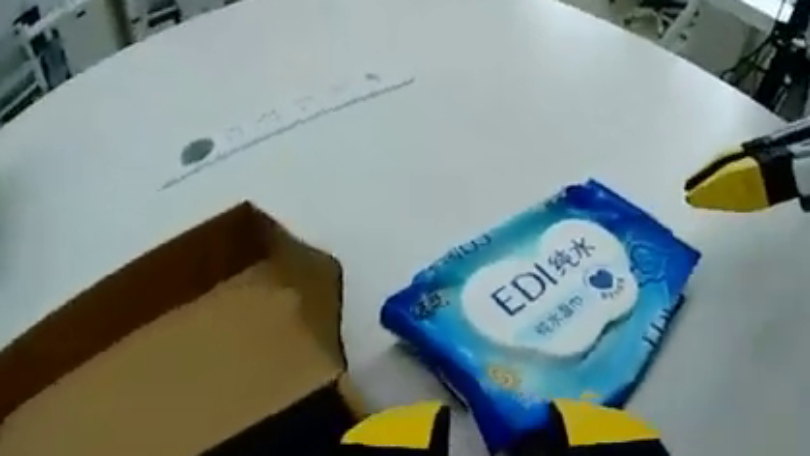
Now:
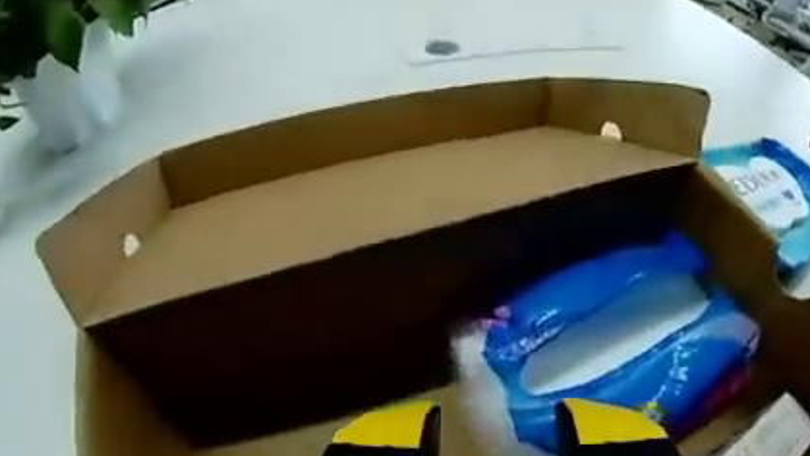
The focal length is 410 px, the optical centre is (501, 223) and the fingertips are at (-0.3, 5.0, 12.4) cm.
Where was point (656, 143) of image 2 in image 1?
[318, 328]
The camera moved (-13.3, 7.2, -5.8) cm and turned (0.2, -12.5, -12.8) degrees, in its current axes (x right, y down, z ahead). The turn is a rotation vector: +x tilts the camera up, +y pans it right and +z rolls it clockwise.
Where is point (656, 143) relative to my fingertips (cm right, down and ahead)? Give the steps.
In image 1: (318, 328)
Lens distortion: too large to triangulate
Depth ~ 21.8 cm
Right of the camera ~ 8.8 cm
Down from the camera ~ -4.5 cm
Offset = (right, down, depth) - fingertips = (8.8, -4.5, 21.8) - (-0.3, 5.0, 12.4) = (9.1, -9.5, 9.4) cm
Between the fingers? no
